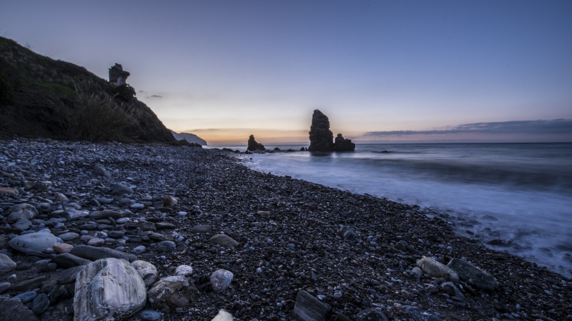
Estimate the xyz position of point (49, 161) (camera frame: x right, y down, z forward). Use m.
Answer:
(-6.45, 0.02, 6.54)

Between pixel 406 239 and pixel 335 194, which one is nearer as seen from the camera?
pixel 406 239

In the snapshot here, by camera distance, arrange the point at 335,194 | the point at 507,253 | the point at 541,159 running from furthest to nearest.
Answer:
the point at 541,159 > the point at 335,194 > the point at 507,253

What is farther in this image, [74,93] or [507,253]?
[74,93]

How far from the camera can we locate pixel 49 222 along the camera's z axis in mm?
3264

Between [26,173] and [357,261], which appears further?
[26,173]

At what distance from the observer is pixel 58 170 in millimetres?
5961

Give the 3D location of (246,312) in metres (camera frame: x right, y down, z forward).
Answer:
(-0.36, 1.39, 2.18)

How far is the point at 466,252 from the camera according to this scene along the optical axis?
4.33 meters

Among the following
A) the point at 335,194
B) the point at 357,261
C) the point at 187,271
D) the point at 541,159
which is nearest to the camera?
the point at 187,271

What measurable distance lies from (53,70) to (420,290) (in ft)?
109

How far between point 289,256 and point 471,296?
7.47 feet

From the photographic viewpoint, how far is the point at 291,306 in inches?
91.0

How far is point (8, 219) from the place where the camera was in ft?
10.1

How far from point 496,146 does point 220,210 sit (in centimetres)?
8769

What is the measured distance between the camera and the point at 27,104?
15117mm

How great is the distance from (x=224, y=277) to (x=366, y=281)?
169 centimetres

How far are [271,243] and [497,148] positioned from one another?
68673 mm

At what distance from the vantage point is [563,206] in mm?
8078

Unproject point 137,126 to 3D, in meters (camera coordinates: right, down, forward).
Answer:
(-16.16, -3.73, 26.05)

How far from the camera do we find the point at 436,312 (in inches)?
99.1

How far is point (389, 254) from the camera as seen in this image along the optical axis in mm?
3826

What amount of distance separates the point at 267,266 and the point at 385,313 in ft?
4.47
